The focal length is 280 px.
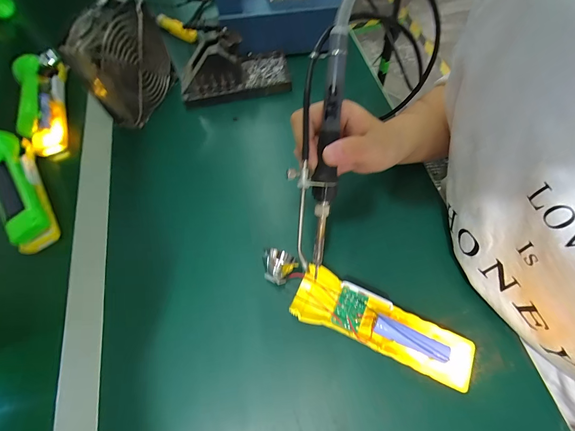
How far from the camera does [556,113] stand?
7.40 inches

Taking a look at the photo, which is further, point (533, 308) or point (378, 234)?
point (378, 234)

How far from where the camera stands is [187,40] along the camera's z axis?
0.484m

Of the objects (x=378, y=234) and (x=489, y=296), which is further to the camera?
(x=378, y=234)

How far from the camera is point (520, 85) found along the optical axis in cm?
20.9

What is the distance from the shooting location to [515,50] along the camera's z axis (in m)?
0.212

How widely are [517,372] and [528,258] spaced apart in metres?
0.119

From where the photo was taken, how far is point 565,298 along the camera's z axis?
194 mm

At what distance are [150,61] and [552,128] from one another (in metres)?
0.448

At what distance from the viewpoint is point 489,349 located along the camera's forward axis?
0.863 feet

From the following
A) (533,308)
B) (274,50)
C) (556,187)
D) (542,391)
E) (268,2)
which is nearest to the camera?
(556,187)

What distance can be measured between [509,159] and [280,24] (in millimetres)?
353

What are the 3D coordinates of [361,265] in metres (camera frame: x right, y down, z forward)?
(0.080, 0.054, 0.306)

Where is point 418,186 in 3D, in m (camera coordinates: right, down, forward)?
(0.152, -0.034, 0.329)

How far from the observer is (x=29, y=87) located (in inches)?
16.37

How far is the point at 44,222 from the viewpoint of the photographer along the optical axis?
0.331m

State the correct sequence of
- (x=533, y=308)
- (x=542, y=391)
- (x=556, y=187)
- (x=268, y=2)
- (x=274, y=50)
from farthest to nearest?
(x=274, y=50)
(x=268, y=2)
(x=542, y=391)
(x=533, y=308)
(x=556, y=187)

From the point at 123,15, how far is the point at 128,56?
0.043 meters

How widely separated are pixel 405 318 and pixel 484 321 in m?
0.075

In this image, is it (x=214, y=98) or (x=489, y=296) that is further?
(x=214, y=98)

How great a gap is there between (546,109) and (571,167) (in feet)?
0.143

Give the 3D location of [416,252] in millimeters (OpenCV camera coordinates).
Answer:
(140, 40, 306)

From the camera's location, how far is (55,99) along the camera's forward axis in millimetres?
426
